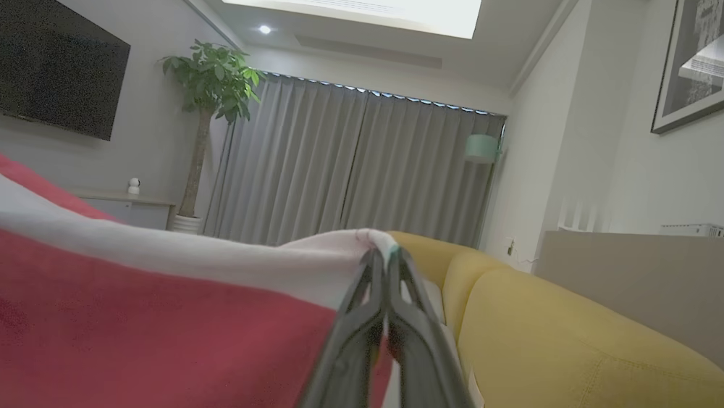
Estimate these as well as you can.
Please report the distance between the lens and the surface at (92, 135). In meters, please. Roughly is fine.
~2.59 m.

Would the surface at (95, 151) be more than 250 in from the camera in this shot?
No.

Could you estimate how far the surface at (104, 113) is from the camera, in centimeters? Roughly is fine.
~265 cm.

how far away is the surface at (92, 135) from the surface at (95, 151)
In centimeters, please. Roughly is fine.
~19 cm.

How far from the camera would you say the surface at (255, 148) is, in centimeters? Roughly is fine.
~421 cm.

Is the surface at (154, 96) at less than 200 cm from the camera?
No.

